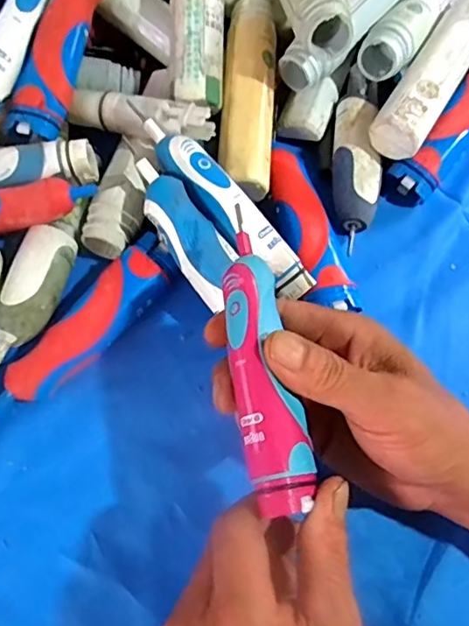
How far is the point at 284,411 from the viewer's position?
256 millimetres

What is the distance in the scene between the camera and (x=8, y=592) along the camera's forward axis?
0.967 ft

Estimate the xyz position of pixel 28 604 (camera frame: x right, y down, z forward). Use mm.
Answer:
(-111, 157, 294)

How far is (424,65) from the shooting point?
37.7 cm

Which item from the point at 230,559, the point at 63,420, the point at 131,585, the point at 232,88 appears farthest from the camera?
the point at 232,88

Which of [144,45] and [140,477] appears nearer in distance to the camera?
[140,477]

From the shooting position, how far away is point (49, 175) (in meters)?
0.340

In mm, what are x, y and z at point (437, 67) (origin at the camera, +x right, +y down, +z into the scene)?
(134, -162, 376)

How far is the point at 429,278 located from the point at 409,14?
0.590 feet

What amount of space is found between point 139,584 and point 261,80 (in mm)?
319

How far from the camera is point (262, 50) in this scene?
14.97 inches

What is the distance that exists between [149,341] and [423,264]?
0.192 metres

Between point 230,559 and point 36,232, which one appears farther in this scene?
point 36,232

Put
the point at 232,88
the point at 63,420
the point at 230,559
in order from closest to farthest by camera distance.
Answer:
the point at 230,559
the point at 63,420
the point at 232,88

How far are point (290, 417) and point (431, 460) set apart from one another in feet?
0.227

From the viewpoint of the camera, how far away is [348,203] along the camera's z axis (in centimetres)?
37.4

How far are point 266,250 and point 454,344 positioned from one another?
141 millimetres

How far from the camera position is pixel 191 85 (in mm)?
359

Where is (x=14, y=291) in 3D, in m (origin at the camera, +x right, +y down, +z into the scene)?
(-0.132, -0.013, 0.331)

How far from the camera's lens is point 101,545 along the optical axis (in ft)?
1.011

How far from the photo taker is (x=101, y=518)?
31.4 cm

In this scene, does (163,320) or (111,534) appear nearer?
(111,534)

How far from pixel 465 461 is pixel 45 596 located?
229 millimetres
